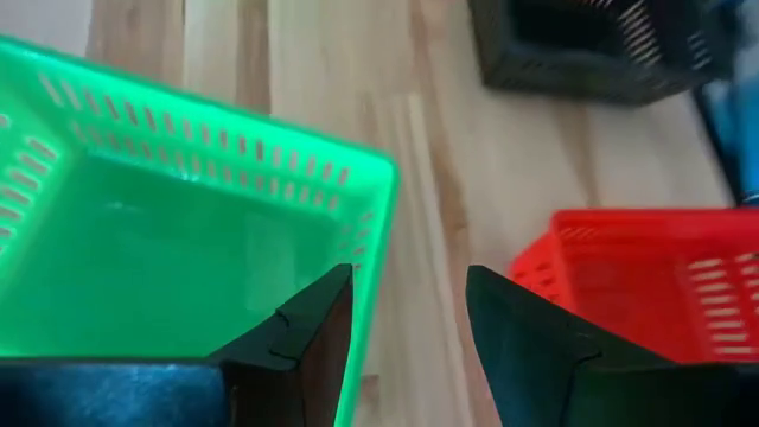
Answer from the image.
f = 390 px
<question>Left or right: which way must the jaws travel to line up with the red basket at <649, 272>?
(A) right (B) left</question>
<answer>(A) right</answer>
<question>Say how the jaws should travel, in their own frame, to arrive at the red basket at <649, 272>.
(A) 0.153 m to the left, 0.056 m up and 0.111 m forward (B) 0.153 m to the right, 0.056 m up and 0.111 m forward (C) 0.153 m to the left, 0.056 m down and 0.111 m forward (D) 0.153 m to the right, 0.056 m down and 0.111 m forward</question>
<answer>(D) 0.153 m to the right, 0.056 m down and 0.111 m forward</answer>
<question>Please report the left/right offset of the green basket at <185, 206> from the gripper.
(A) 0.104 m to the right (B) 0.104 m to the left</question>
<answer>(B) 0.104 m to the left</answer>
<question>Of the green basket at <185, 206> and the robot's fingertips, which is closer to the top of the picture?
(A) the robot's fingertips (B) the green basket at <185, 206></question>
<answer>(B) the green basket at <185, 206></answer>
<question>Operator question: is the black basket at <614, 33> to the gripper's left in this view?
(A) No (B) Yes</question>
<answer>(A) No</answer>
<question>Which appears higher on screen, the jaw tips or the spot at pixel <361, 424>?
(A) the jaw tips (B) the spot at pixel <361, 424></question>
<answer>(A) the jaw tips</answer>
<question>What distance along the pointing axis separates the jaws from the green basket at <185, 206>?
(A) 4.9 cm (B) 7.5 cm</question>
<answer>(B) 7.5 cm</answer>
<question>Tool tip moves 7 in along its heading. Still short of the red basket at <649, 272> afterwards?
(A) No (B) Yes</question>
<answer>(A) No</answer>
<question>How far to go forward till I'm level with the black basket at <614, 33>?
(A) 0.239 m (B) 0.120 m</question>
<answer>(A) 0.239 m</answer>
